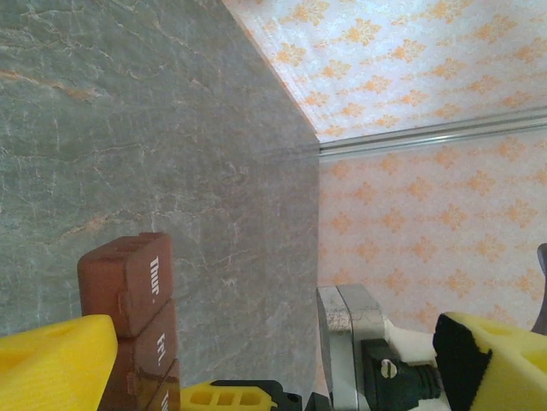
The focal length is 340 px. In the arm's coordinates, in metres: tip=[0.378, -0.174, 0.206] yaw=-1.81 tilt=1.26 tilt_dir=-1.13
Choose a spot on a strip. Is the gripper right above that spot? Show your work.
Strip: at (129, 283)
Where the gripper would land: (139, 321)
Error right in the image ≈ -0.006 m
Error up in the image ≈ 0.013 m
Image right, in the arm's axes = (cos(yaw), sin(yaw)) = (cos(-1.81), sin(-1.81)) = (-0.237, -0.972)
Image up, in the arm's axes = (-sin(yaw), cos(yaw)) = (0.972, -0.237)
Move = error right × image right + error up × image up = -0.006 × (-0.237, -0.972) + 0.013 × (0.972, -0.237) = (0.014, 0.003) m
New position = tip + move = (0.378, -0.174) + (0.014, 0.003) = (0.392, -0.171) m
Distance to move = √(0.014² + 0.003²) = 0.014 m
Lined up (within 0.02 m)? 0.014 < 0.02, so yes
